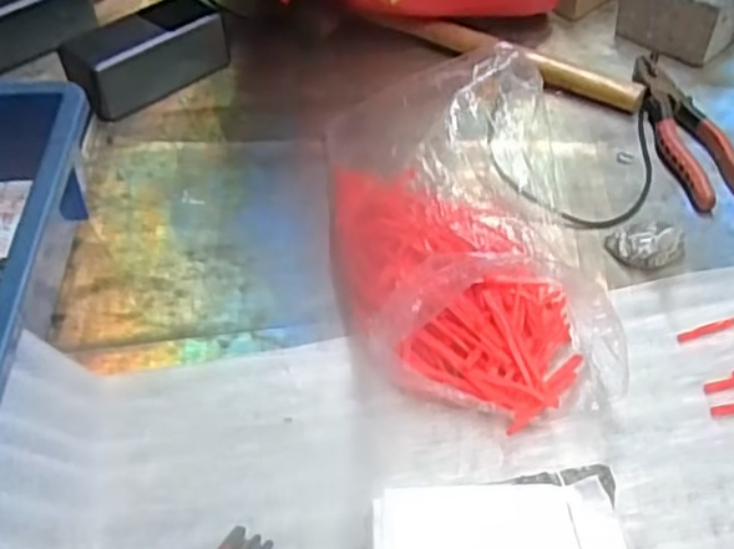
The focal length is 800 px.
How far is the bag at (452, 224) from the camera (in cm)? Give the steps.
Endpoints: (405, 77), (520, 431)
Real size ≈ 24.6 cm
Size in the image = √((520 - 405)² + (431 - 77)²) = 372 px
Distance = focal length × real size / size in the image = 800 × 24.6 / 372 = 52.9 cm
